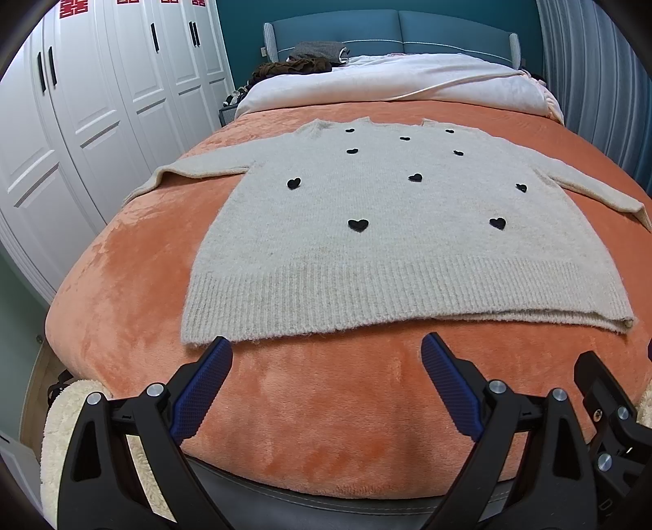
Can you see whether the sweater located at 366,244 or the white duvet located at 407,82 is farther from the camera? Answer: the white duvet
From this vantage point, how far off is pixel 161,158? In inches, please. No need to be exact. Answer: 44 in
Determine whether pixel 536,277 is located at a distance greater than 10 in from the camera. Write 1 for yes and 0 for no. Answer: 0
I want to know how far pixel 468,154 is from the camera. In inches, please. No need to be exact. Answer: 14 in
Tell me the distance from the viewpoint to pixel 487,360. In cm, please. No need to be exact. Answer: 14 cm
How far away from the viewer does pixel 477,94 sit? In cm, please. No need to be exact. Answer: 79 cm
